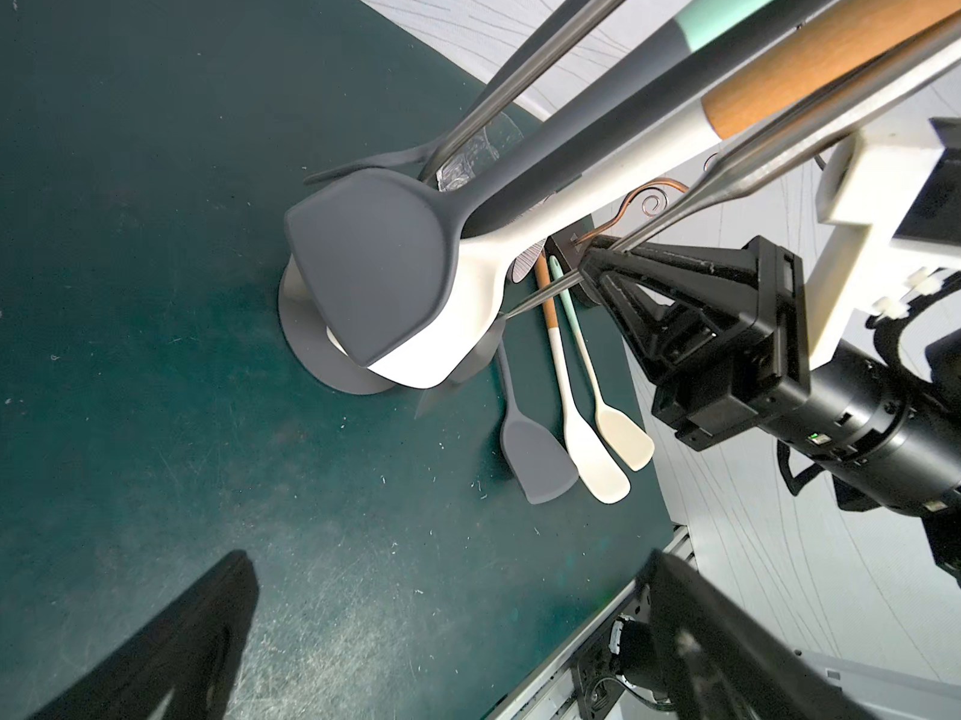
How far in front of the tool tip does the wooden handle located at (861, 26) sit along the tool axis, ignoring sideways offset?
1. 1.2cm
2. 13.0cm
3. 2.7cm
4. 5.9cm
4
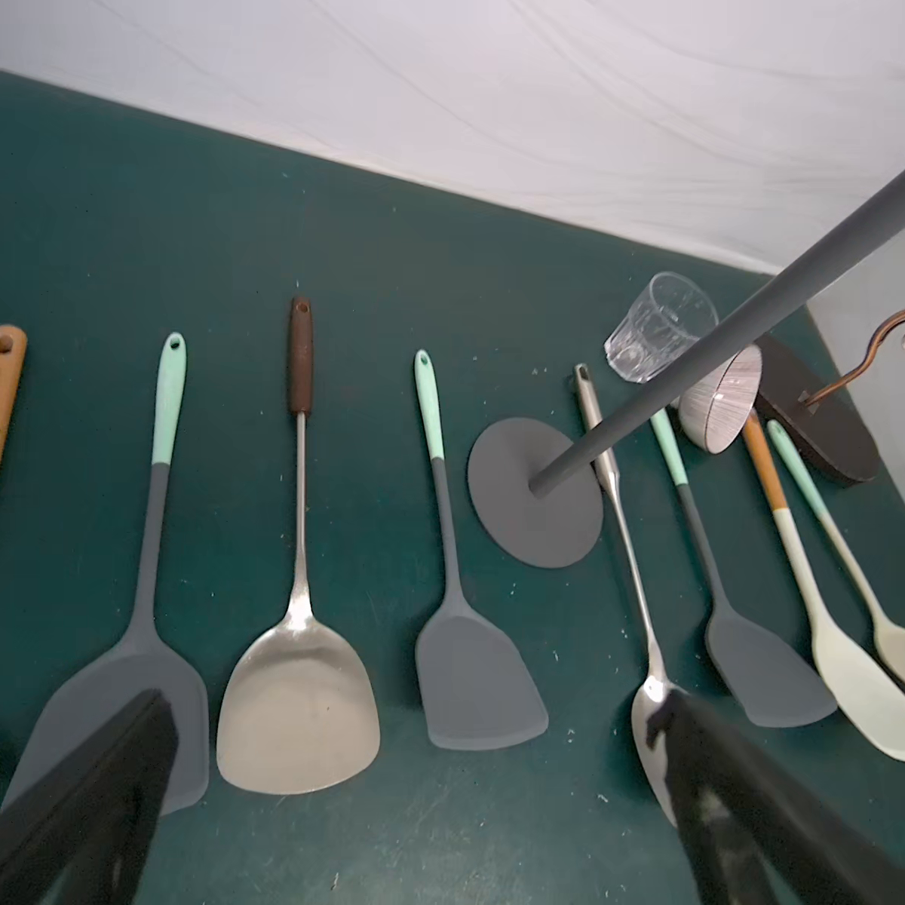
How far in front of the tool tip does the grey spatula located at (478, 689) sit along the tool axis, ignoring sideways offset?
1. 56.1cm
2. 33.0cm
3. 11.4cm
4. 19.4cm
4
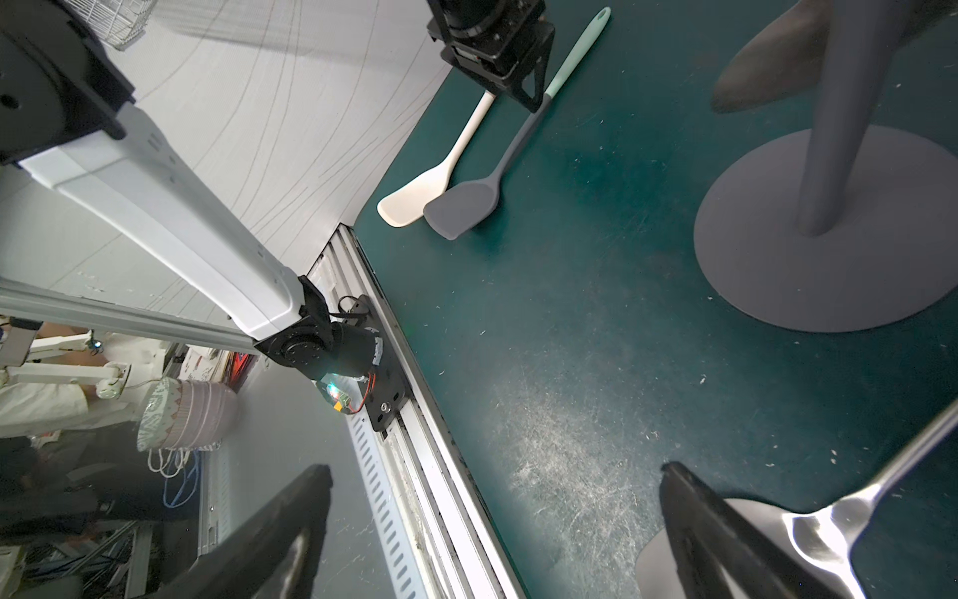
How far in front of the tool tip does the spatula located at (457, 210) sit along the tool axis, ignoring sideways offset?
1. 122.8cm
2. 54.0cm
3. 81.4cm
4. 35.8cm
4
